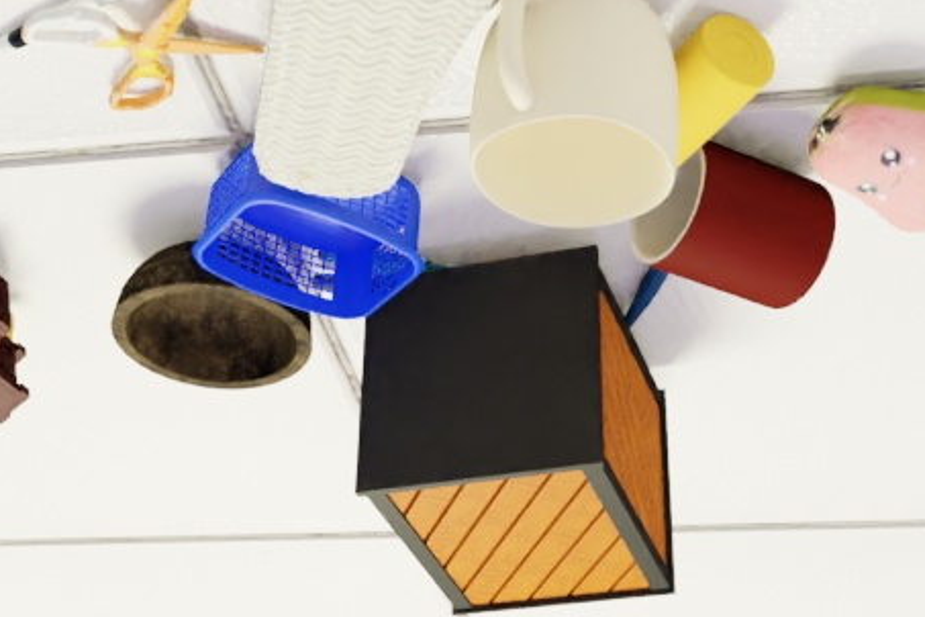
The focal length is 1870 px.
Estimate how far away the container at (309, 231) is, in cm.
105.1
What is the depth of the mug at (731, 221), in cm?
101.5
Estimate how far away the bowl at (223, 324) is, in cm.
113.2
